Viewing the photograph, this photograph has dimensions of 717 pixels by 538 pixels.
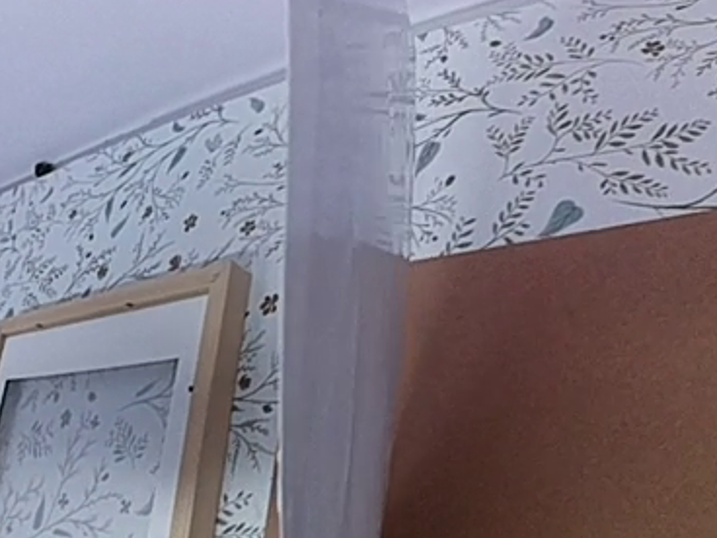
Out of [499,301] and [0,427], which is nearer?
[499,301]

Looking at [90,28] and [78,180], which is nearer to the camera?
[90,28]

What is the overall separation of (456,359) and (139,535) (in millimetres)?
269

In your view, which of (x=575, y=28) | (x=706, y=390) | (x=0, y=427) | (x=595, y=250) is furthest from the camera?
(x=0, y=427)

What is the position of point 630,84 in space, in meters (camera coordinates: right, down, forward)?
(0.182, -0.121, 0.406)

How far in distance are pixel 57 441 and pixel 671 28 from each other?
23.62 inches

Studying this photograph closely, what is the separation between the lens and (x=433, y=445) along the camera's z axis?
0.369 meters

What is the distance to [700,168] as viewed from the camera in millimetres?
357

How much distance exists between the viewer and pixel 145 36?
1.954ft

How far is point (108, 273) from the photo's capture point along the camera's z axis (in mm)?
612

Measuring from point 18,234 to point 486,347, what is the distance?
0.639 m

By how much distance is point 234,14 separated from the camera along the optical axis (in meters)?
0.563

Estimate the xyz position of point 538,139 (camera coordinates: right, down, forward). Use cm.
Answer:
(12.1, -8.5, 42.6)

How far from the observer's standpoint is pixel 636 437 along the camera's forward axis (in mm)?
314

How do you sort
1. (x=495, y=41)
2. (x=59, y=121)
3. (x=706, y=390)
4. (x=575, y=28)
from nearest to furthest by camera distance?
(x=706, y=390) < (x=575, y=28) < (x=495, y=41) < (x=59, y=121)

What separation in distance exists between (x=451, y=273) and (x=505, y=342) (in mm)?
61

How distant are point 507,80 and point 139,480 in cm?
40.6

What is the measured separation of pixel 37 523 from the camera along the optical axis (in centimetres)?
50.9

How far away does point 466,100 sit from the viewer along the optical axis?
1.554 feet

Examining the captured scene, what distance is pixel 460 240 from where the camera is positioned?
16.66 inches

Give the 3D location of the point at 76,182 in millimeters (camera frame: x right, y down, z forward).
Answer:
(-332, -105, 734)

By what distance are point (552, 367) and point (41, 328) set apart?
1.601 ft

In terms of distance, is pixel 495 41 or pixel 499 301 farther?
pixel 495 41
